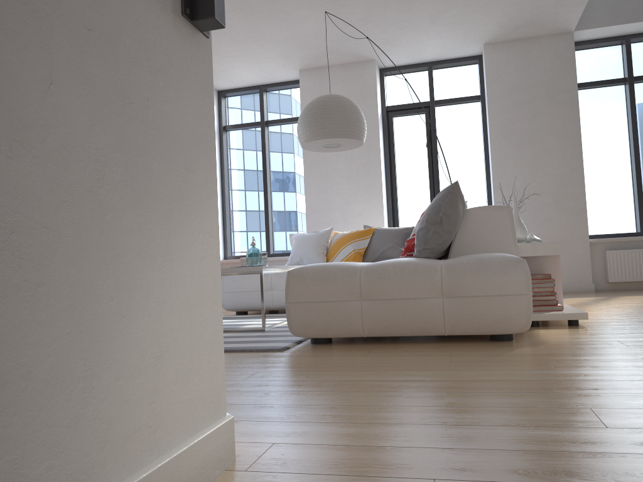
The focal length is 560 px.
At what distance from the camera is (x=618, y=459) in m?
1.09

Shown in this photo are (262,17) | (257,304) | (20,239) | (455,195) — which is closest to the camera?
(20,239)

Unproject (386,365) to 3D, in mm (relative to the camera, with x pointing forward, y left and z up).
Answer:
(2247, -262, -503)

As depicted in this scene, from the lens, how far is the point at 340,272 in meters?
2.91

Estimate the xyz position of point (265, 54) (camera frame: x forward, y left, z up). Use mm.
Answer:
(6632, 662, 2225)

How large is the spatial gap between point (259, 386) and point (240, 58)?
18.2 ft

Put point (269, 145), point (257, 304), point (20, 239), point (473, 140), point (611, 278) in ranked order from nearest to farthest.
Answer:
point (20, 239), point (257, 304), point (611, 278), point (473, 140), point (269, 145)

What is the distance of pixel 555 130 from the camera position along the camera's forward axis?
641 centimetres

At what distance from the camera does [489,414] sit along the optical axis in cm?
145

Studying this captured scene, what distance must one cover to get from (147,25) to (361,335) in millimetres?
2155

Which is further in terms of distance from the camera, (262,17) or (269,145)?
(269,145)

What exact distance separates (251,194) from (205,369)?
22.3 feet

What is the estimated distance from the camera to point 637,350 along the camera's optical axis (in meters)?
2.31

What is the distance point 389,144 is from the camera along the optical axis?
24.0ft

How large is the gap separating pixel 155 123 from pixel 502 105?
6.26m

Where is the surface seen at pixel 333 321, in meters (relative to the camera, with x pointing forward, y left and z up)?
(2.89, -0.06, -0.42)

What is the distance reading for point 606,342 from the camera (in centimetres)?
255

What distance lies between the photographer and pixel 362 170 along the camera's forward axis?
6.96 metres

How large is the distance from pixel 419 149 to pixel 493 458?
6411 mm

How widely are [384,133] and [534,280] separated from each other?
4.14 metres

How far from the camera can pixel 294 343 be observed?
3007mm

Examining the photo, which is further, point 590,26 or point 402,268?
point 590,26

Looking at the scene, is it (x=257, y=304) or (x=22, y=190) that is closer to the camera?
(x=22, y=190)
